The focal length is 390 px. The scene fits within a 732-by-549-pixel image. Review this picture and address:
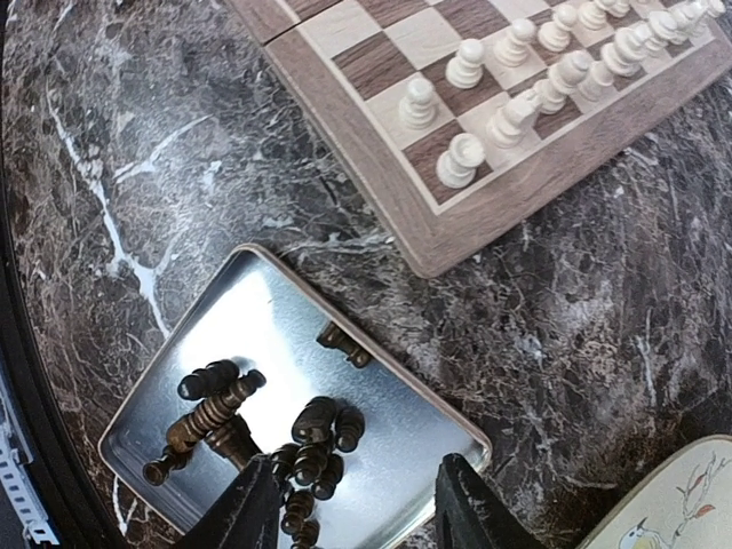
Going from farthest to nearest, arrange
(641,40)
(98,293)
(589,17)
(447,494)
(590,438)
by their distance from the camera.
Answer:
(98,293) > (590,438) > (589,17) > (641,40) > (447,494)

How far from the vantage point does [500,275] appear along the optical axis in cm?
18.9

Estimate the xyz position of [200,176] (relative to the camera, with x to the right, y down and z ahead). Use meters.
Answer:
(-0.085, -0.054, 0.200)

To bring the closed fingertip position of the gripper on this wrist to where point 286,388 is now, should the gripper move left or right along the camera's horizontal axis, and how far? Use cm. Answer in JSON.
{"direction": "left", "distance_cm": 3.6}

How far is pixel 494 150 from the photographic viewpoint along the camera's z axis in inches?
6.49

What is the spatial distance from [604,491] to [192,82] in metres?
0.352

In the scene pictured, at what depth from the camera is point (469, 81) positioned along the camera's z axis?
0.159 metres

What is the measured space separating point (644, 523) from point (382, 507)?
0.574 ft

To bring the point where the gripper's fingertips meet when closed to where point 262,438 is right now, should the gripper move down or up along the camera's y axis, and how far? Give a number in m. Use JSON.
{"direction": "down", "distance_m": 0.037}

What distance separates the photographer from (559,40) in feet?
0.508

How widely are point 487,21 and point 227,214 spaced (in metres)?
0.171

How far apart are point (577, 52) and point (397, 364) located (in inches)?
6.28

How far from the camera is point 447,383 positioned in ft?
0.624

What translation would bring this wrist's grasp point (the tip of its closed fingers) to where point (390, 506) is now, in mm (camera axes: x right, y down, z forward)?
(19, 75, 97)

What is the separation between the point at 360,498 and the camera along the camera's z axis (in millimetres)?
192

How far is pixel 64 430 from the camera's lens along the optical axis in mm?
206

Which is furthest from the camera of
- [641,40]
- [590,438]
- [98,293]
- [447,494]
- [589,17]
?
[98,293]

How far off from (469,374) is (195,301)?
0.146m

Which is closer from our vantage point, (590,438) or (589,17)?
(589,17)

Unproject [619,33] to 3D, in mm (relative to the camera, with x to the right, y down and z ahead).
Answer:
(111, -102, 117)

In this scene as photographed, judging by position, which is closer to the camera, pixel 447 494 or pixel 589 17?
pixel 447 494

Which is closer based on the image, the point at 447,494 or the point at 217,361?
the point at 447,494

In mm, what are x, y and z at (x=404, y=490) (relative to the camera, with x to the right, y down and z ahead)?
(26, 116, 190)

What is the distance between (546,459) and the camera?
0.186 m

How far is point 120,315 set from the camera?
203mm

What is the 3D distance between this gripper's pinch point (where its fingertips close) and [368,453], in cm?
10.7

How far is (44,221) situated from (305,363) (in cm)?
20.6
